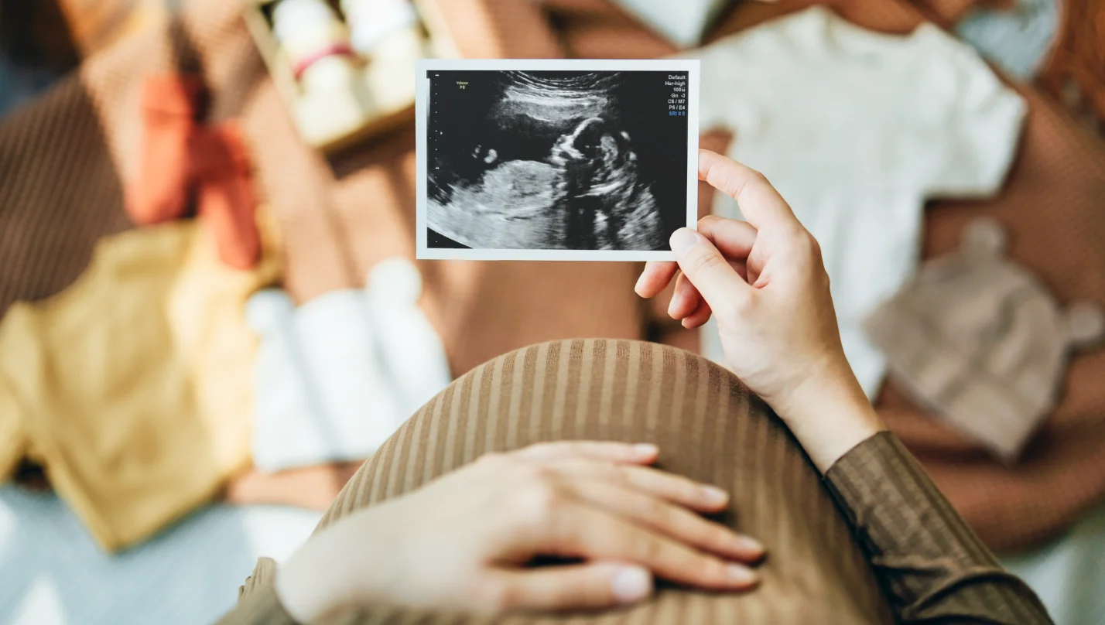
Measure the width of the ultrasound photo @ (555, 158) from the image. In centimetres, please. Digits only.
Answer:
14.5
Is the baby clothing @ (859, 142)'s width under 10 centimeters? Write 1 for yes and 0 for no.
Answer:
0
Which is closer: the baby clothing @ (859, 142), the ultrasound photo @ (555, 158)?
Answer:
ultrasound photo
